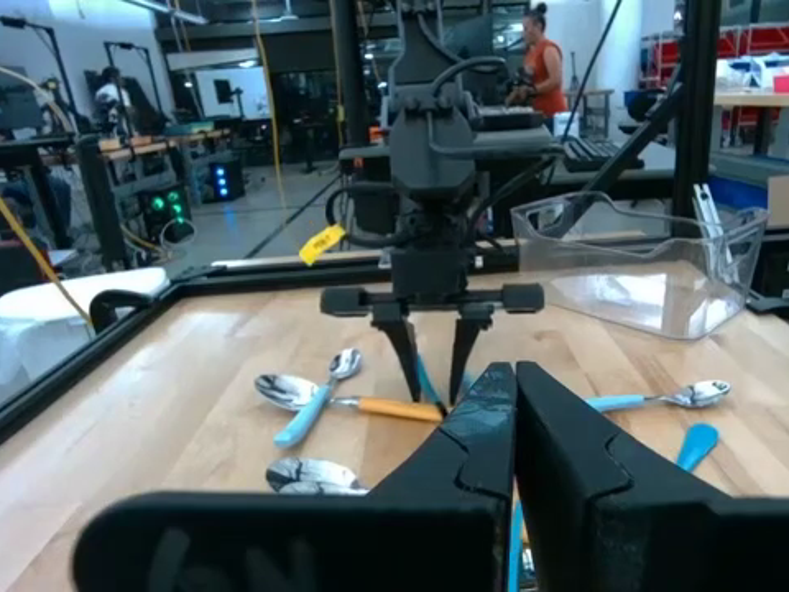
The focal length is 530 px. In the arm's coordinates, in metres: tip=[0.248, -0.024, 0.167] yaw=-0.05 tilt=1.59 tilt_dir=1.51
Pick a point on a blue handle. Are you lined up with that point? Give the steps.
Blue handle: pixel (286, 438)
Going straight down, the gripper lands: below the picture
Offset right in the picture ≈ -0.154 m
Offset up in the picture ≈ 0.247 m
Picture right, in the arm's axes = (cos(yaw), sin(yaw)) = (cos(-0.05), sin(-0.05)) = (0.999, -0.050)
Picture up, in the arm's axes = (-sin(yaw), cos(yaw)) = (0.050, 0.999)
Move = offset right × picture right + offset up × picture up = -0.154 × (0.999, -0.050) + 0.247 × (0.050, 0.999) = (-0.141, 0.254) m
Target = tip + move = (0.248, -0.024) + (-0.141, 0.254) = (0.107, 0.230) m
Length of the move = √((-0.141)² + 0.254²) = 0.291 m
Lined up (within 0.02 m)? 0.291 ≥ 0.02, so no
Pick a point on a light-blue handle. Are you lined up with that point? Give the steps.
Light-blue handle: pixel (618, 402)
Going straight down, the gripper lands: below the picture
Offset right in the picture ≈ 0.104 m
Offset up in the picture ≈ 0.279 m
Picture right, in the arm's axes = (cos(yaw), sin(yaw)) = (cos(-0.05), sin(-0.05)) = (0.999, -0.050)
Picture up, in the arm's axes = (-sin(yaw), cos(yaw)) = (0.050, 0.999)
Move = offset right × picture right + offset up × picture up = 0.104 × (0.999, -0.050) + 0.279 × (0.050, 0.999) = (0.118, 0.274) m
Target = tip + move = (0.248, -0.024) + (0.118, 0.274) = (0.366, 0.250) m
Length of the move = √(0.118² + 0.274²) = 0.298 m
Lined up (within 0.02 m)? 0.298 ≥ 0.02, so no
